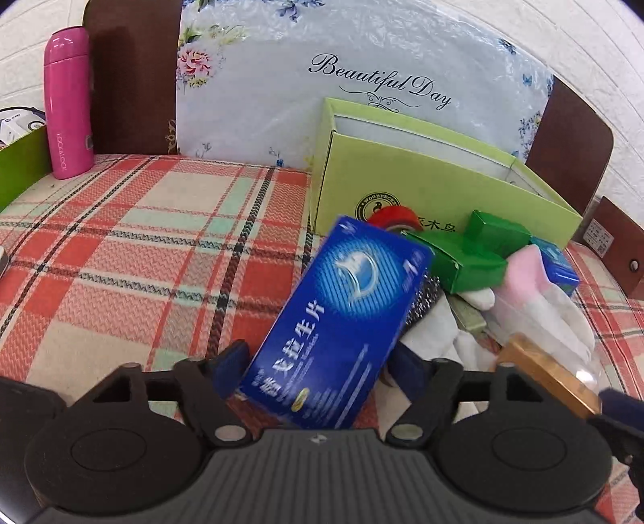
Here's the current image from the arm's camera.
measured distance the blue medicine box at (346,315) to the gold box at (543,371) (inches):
4.6
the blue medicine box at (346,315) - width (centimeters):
5.5
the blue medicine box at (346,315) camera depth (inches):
5.5
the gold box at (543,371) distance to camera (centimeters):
12.2
